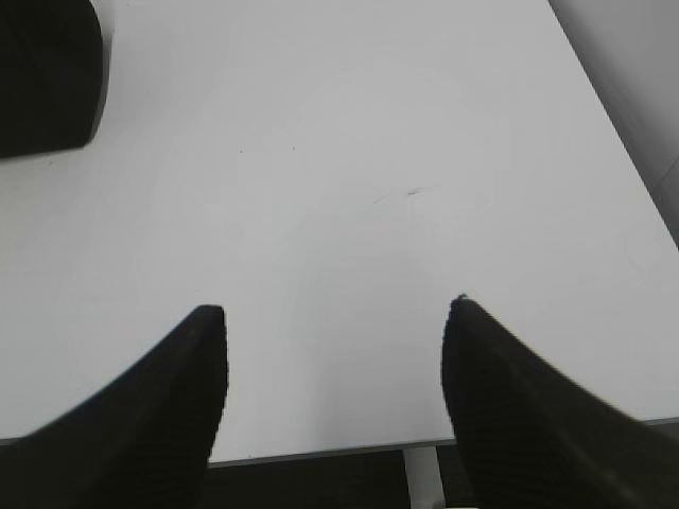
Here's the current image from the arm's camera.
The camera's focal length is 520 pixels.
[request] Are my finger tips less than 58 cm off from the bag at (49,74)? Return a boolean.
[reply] true
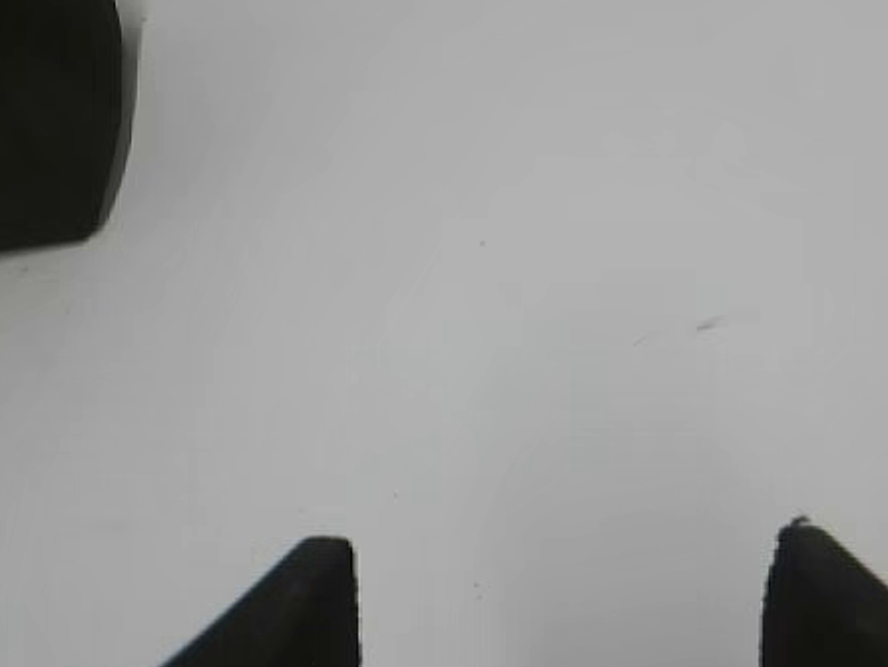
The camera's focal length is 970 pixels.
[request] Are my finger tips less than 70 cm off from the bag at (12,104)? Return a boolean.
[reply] true
